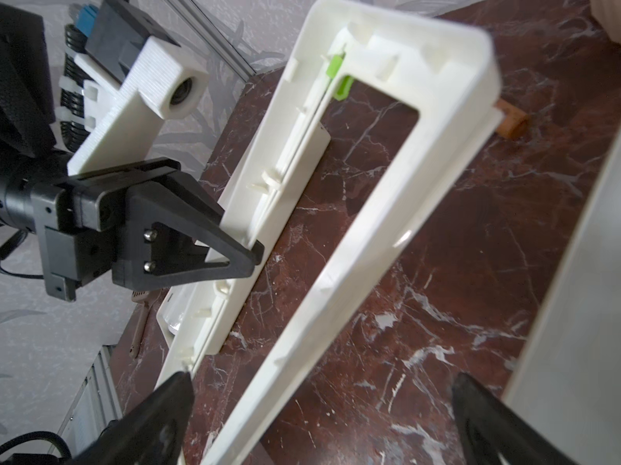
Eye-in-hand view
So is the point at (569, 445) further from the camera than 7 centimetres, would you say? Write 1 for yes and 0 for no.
1
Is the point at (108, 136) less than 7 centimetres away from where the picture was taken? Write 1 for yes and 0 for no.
0
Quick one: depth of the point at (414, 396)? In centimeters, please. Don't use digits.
twenty-one centimetres
